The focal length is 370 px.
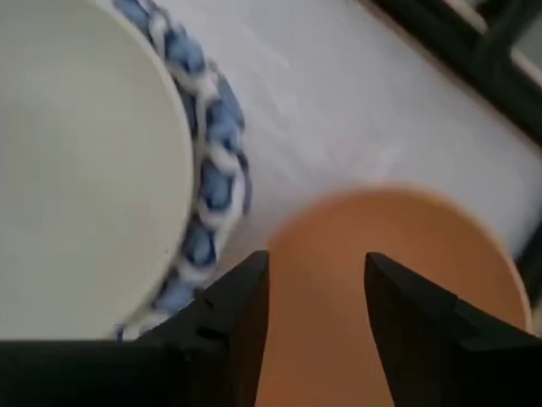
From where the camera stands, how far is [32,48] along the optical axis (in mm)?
173

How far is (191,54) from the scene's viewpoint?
0.556ft

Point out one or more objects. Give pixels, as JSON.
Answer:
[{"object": "orange bowl", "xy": [412, 243]}]

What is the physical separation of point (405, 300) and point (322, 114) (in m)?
0.186

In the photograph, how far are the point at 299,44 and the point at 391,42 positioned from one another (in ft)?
0.222

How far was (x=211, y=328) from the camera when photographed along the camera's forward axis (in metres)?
0.061

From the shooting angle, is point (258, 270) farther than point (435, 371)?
Yes

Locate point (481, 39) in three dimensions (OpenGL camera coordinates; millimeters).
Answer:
(147, 115, -249)

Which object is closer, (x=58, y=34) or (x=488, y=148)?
(x=58, y=34)

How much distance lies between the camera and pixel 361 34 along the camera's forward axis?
252 mm

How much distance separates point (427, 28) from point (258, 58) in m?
0.121

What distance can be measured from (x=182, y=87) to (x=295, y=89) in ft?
0.301

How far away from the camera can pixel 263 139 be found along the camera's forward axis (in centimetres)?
23.5

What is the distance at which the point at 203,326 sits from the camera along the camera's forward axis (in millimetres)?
62

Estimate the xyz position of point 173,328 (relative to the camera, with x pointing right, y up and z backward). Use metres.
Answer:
(-0.017, -0.021, -0.062)

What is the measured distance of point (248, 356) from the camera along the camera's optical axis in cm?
7.4

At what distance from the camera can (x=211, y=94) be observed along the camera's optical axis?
0.171 meters

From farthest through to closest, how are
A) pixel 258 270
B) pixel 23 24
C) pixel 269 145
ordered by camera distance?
pixel 269 145, pixel 23 24, pixel 258 270
